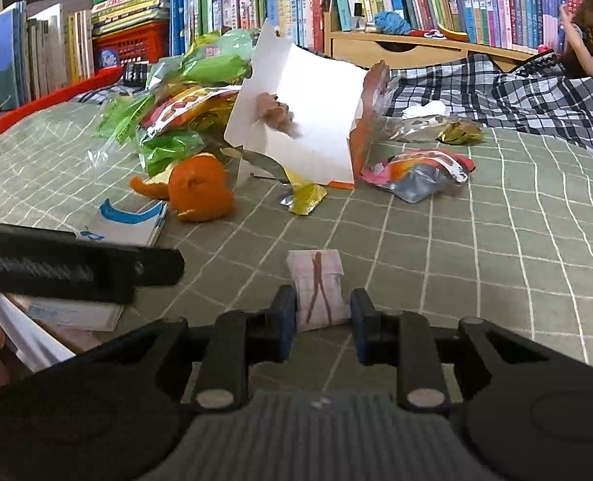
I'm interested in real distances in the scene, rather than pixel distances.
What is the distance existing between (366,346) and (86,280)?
8.8cm

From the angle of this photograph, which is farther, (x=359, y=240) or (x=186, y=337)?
(x=359, y=240)

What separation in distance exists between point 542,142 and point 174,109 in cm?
36.2

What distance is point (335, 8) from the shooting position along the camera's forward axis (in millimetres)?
575

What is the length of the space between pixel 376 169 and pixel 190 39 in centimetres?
61.4

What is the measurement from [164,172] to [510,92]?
531mm

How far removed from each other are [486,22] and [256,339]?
0.642m

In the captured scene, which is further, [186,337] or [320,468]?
[186,337]

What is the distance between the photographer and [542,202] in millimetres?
236

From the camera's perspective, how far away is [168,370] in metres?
0.071

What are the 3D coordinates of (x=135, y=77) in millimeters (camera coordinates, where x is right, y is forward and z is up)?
(-343, 649, 332)

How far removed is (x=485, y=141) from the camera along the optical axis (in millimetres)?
311

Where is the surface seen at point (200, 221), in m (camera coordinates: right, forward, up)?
(-0.066, 0.244, 0.012)

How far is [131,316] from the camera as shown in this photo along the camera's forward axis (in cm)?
17.6

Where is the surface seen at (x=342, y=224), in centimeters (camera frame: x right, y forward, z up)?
(2.9, 23.2, 1.0)

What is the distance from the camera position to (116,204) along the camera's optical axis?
0.271 metres

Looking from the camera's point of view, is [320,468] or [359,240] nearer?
[320,468]

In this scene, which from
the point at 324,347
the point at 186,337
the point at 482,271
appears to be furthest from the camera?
the point at 482,271

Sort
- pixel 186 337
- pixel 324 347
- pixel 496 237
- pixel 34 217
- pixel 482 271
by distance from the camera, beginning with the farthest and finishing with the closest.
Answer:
pixel 34 217, pixel 496 237, pixel 482 271, pixel 324 347, pixel 186 337

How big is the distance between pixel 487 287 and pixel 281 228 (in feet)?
0.431

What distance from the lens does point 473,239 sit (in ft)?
0.694

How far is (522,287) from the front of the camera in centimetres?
17.4

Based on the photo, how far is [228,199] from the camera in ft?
0.767
